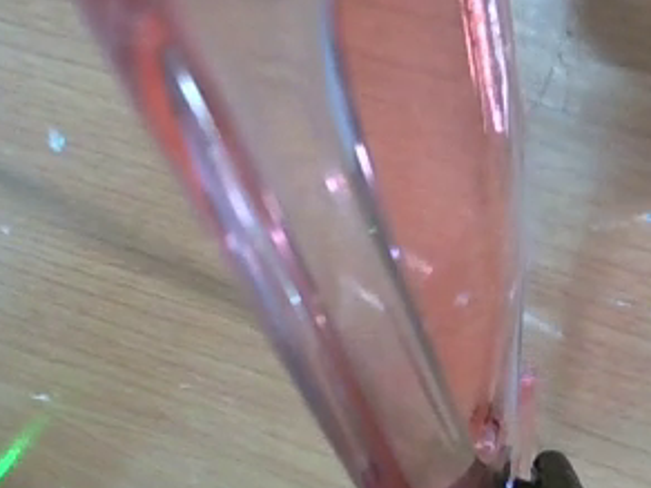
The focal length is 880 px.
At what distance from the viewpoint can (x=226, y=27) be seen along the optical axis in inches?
4.06

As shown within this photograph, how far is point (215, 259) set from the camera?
15.6 centimetres

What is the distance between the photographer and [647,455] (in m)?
0.136

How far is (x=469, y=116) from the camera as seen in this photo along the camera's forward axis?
9.7 cm

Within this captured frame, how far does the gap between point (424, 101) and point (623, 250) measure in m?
0.031

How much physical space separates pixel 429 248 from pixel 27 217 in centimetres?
9.7

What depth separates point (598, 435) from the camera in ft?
0.453

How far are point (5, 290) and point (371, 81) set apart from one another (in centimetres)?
14.4

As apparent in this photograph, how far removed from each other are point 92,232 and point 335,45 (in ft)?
0.287

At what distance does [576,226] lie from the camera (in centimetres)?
10.4

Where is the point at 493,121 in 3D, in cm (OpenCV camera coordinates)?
(1.9, -1.4, 9.6)

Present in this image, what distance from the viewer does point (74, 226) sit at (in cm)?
17.3

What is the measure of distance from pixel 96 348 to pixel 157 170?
8.6cm

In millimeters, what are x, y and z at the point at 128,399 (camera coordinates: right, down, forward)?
(-49, 39, 234)

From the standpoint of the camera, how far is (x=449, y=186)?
0.105 metres

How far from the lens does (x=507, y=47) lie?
8.8 centimetres

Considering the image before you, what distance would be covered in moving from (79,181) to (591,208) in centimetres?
9.3

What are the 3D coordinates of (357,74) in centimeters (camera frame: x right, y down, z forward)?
(0.4, -1.9, 9.9)
